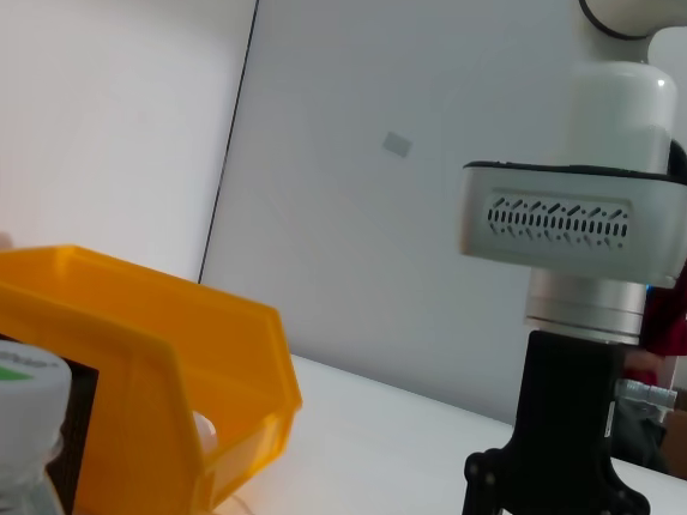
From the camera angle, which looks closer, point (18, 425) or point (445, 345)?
point (18, 425)

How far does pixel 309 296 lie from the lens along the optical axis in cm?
82.5

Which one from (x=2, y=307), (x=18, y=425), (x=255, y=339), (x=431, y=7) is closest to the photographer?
(x=18, y=425)

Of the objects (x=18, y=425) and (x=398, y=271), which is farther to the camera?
(x=398, y=271)

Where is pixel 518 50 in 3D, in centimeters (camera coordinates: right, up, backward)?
(17.8, 21.1, -74.8)

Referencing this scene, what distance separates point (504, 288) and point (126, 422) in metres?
0.469

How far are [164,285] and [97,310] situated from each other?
0.198 feet

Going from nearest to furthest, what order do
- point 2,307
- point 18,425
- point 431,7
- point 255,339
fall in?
point 18,425, point 2,307, point 255,339, point 431,7

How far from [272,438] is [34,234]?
0.254m

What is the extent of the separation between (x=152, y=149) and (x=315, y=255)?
0.725 feet

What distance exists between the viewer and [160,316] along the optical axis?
0.535 meters

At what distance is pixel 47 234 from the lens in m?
0.583

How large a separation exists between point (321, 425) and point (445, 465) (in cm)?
10.8

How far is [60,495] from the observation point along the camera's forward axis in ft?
1.154

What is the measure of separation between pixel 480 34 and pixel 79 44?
40.0 centimetres

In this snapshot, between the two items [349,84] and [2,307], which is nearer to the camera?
[2,307]

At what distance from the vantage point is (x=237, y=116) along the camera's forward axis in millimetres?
832

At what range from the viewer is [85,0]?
55.5cm

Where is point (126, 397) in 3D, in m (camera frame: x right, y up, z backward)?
(-0.120, -0.077, -0.404)

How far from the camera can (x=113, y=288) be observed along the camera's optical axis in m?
0.546

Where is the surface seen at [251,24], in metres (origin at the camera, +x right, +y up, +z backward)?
(-0.103, 0.260, -0.813)

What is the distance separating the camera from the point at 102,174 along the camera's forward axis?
0.631 metres

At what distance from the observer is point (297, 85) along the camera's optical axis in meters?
0.810
